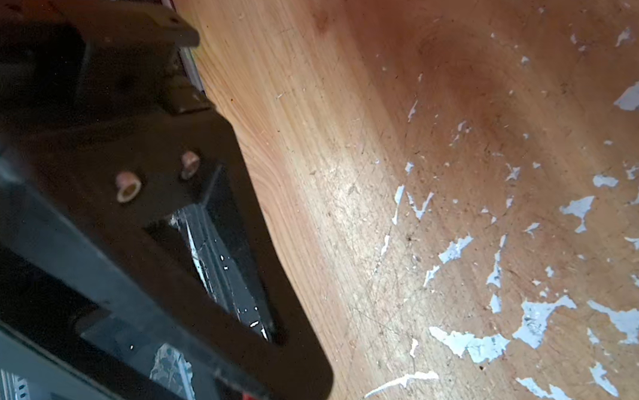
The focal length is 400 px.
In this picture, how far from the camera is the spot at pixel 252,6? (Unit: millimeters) 316 millimeters.
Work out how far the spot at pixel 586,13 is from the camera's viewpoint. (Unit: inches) Estimated at 8.5 inches.
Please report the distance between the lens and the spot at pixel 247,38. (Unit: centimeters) The spot at pixel 247,38 sits about 31.9 centimeters away.
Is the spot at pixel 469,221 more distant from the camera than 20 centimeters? Yes.
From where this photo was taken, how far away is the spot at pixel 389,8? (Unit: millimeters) The spot at pixel 389,8 sits about 263 millimeters away.
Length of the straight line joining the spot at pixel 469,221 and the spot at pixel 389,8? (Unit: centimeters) Just about 13.2 centimeters.
